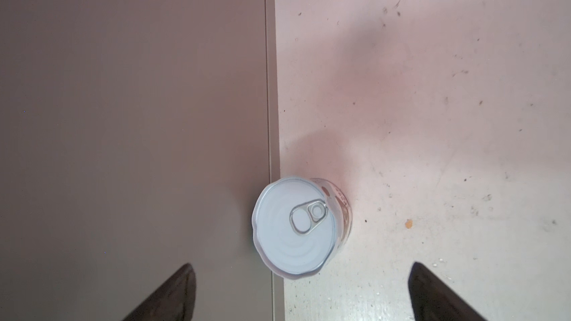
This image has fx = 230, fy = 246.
Q1. How far does the TCP still need to travel forward to reach the level of the can at (x=301, y=219), in m?
A1. Close to 0.074 metres.

